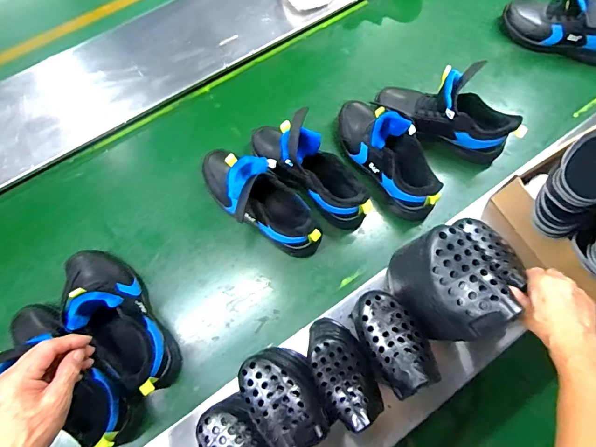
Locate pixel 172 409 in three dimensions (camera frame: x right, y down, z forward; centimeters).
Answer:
(-22.0, 32.7, 65.3)

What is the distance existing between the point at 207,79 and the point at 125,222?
14.38 inches

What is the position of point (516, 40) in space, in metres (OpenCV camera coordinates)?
(0.551, -0.461, 0.937)

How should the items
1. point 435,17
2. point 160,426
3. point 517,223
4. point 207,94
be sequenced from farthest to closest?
point 435,17, point 207,94, point 517,223, point 160,426

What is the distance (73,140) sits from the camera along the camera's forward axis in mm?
806

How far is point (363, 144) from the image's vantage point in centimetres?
76.5

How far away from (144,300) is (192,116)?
41.1cm

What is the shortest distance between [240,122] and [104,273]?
0.43m

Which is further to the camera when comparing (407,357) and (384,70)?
(384,70)

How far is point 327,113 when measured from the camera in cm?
85.7

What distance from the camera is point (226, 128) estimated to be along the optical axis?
0.85 metres

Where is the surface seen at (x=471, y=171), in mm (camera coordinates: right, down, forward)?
(382, -116, 822)

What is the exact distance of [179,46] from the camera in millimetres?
858

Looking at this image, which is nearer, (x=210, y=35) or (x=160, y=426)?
(x=160, y=426)

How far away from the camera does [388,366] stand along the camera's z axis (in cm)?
50.8

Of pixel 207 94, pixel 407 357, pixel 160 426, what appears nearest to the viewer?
pixel 407 357

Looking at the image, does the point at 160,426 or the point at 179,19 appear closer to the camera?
the point at 160,426

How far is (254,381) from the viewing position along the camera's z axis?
508 millimetres

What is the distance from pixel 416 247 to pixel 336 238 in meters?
0.21

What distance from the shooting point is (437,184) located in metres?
0.68

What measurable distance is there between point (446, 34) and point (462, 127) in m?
0.34

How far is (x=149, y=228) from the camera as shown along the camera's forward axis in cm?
76.4

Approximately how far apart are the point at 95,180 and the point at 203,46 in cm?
38.7
